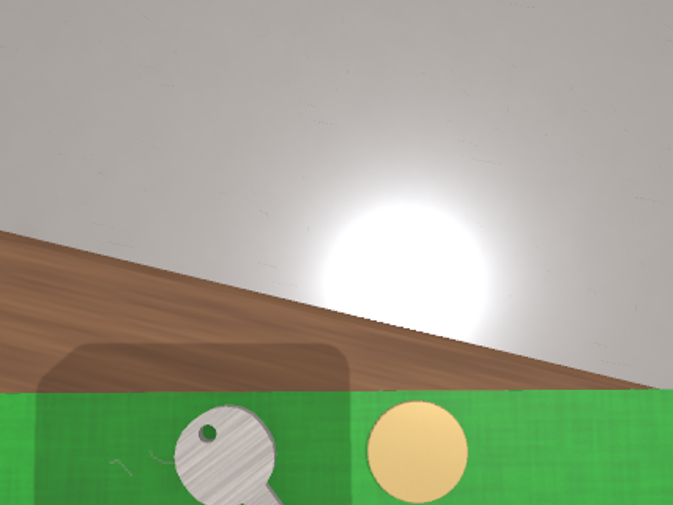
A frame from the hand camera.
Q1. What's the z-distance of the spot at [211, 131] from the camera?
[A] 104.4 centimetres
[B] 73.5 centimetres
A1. A

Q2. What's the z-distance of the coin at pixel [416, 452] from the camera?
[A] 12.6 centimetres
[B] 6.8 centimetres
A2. A

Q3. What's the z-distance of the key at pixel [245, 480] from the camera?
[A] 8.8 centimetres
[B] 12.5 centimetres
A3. B

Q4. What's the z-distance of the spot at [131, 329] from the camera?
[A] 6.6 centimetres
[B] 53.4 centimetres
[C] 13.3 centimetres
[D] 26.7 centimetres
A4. C

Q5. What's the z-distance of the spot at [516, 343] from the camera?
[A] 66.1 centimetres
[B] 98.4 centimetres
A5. B

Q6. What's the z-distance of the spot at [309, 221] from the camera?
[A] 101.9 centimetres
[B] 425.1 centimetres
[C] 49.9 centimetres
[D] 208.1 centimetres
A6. A

